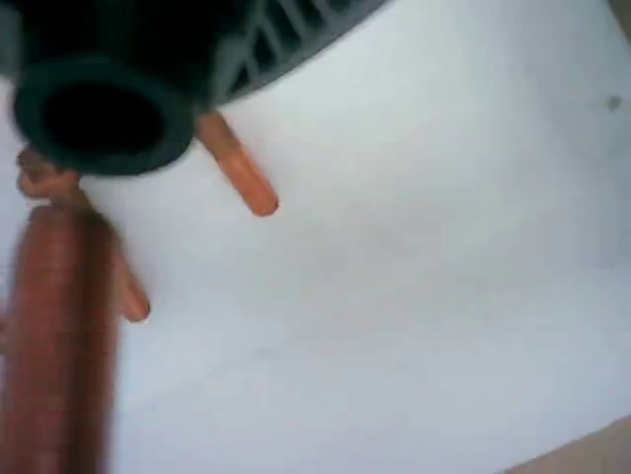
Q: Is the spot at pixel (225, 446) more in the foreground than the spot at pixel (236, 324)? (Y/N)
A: Y
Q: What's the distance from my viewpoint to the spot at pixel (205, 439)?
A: ~9.9 inches
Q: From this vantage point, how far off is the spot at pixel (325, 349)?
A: ~9.7 inches
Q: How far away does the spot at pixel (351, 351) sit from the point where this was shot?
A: ~9.7 inches
